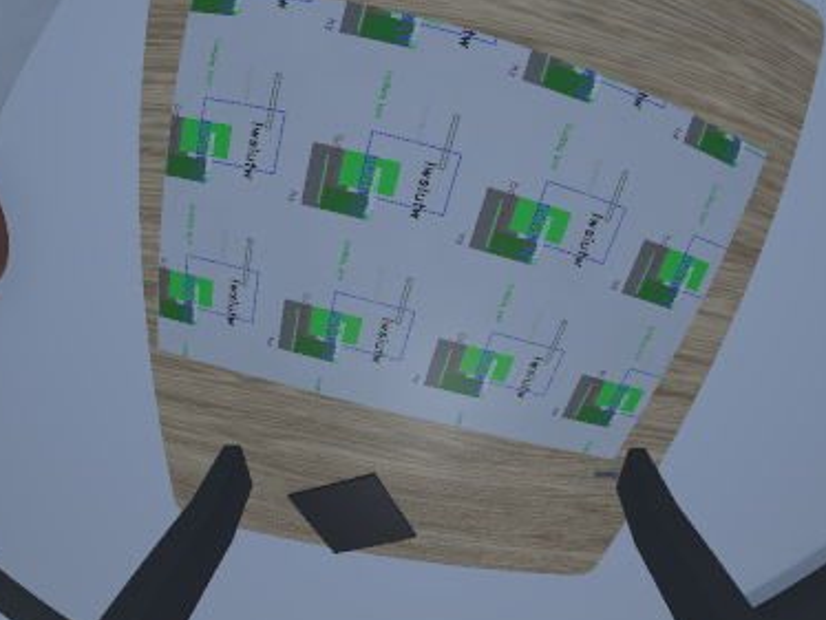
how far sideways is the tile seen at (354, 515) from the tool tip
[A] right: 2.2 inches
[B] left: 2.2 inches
B
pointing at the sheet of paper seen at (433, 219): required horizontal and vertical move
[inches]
left: 0.0 inches, then up: 0.5 inches
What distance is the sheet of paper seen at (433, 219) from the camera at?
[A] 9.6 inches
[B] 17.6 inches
A
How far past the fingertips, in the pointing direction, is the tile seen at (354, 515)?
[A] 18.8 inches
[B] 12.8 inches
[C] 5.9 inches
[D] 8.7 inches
C
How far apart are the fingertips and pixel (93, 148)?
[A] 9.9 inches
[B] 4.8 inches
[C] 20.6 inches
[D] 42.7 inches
A
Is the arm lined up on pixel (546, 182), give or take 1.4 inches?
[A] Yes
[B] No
B
